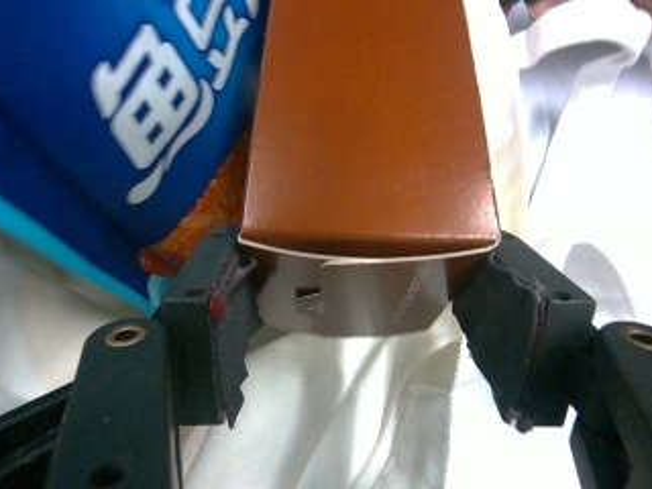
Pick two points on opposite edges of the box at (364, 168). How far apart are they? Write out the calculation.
Real size ≈ 5.1 cm
Edges: (249, 168), (487, 168)
Size in the image = 487 - 249 = 238 px
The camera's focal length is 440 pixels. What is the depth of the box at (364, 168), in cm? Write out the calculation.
Depth = focal length * real size / size in the image = 440 * 5.1 / 238 = 9.4 cm
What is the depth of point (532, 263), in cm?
8.7
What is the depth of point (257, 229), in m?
0.088
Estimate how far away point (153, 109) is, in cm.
11.7
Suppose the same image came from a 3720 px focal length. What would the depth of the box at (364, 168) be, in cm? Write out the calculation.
Depth = focal length * real size / size in the image = 3720 * 5.1 / 238 = 79.7 cm
